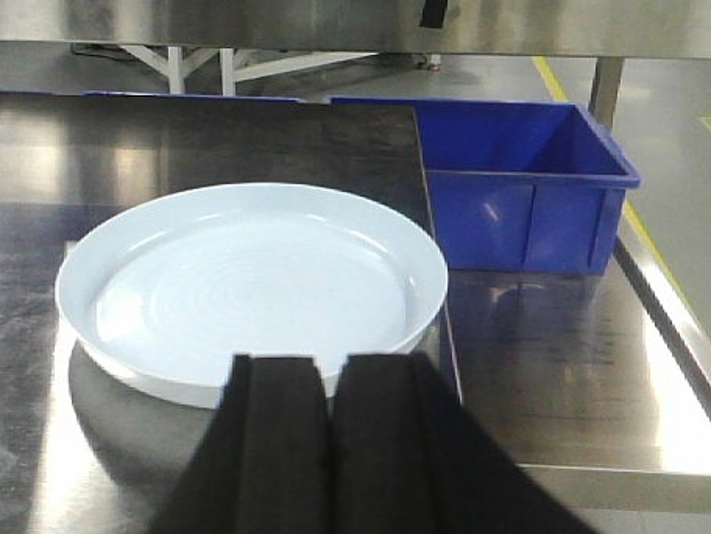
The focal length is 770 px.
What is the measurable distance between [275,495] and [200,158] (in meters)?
0.469

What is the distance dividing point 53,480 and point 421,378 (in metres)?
0.213

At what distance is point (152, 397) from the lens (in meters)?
0.320

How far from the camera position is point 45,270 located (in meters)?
0.400

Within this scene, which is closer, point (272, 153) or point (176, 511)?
point (176, 511)

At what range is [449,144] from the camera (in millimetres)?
1332

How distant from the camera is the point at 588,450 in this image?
0.879 metres

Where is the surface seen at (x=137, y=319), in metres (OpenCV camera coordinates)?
(-0.101, 0.024, 0.363)

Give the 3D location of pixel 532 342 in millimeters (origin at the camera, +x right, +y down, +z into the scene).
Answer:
(232, 98, 1044)

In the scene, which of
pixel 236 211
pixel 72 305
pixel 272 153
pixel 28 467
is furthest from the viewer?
pixel 272 153

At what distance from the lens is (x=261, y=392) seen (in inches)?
4.15

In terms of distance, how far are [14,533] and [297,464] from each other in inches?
8.19

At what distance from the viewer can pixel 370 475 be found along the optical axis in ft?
0.302

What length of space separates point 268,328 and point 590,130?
3.275 feet

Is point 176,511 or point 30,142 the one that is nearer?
point 176,511

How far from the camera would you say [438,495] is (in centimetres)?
8.6

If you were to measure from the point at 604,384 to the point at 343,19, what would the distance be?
1.935ft

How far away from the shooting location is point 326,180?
51.0 cm

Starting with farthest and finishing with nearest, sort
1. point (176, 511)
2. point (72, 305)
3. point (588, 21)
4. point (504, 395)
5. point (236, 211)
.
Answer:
1. point (504, 395)
2. point (588, 21)
3. point (236, 211)
4. point (72, 305)
5. point (176, 511)

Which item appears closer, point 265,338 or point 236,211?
point 265,338

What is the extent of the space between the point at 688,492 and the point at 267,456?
865 mm

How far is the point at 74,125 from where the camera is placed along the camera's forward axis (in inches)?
22.70

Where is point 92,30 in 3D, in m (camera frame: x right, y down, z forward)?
(-0.213, -0.192, 0.610)
